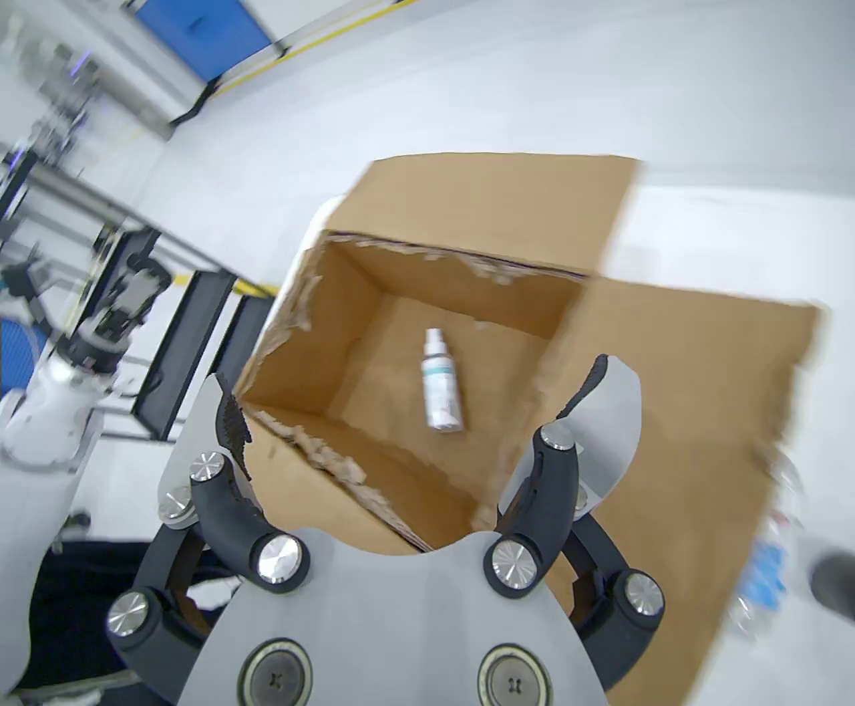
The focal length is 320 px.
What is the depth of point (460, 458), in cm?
37.7
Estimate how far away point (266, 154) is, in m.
2.321
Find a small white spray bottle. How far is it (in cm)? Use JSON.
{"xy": [439, 390], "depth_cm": 37.6}
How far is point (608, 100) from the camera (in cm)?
116.0
